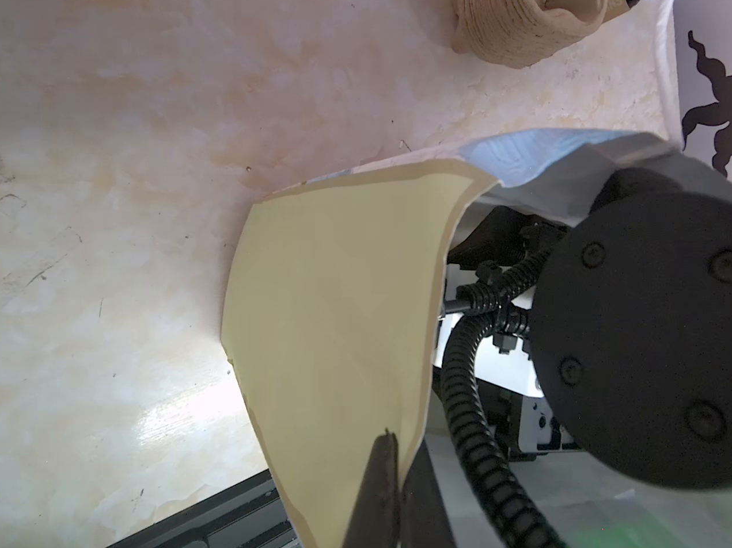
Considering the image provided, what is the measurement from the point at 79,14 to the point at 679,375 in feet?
1.17

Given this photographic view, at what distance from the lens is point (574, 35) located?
0.963ft

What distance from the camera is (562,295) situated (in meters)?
0.11

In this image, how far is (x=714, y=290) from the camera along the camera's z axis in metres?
0.08

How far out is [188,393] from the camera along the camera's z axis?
1.020 ft

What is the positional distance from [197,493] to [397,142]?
0.32 m

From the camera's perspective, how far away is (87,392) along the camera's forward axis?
28.5 cm

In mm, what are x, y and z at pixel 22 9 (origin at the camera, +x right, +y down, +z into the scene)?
(-213, -155, 244)

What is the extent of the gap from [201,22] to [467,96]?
0.25m

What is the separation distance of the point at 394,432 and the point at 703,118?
2.677 feet

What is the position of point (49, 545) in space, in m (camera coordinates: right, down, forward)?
(-0.206, 0.165, 0.287)

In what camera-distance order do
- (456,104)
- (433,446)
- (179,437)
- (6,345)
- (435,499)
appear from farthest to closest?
1. (456,104)
2. (179,437)
3. (6,345)
4. (433,446)
5. (435,499)

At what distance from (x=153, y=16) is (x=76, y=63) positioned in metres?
0.06

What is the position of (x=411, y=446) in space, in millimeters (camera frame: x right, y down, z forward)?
(10, 34, 84)

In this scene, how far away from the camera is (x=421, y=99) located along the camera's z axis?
36.7cm

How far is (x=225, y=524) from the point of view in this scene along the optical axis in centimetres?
33.2

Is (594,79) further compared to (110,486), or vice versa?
(594,79)

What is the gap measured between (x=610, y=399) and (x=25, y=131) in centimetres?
33.6

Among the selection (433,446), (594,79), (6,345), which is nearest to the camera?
(433,446)

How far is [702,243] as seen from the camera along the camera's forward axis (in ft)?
0.26

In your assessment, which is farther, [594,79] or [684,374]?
[594,79]

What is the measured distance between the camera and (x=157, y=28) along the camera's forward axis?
27.3 centimetres

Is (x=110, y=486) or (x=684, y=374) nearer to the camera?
(x=684, y=374)
